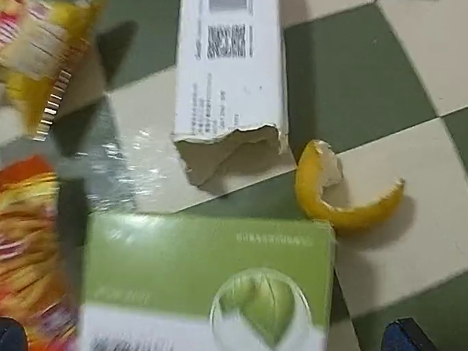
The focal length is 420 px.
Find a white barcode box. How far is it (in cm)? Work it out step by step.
Location: (232, 95)
Endpoints: (177, 69), (284, 66)
Apparent size = sqrt((284 - 177)**2 + (69 - 66)**2) = 107 px
Actual size ~ 4.5 cm
Depth = focal length * actual size / apparent size = 420 * 4.5 / 107 = 17.7 cm
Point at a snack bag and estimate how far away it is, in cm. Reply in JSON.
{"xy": [16, 271], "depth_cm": 16.7}
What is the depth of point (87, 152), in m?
0.215
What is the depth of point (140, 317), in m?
0.135
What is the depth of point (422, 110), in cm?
18.6
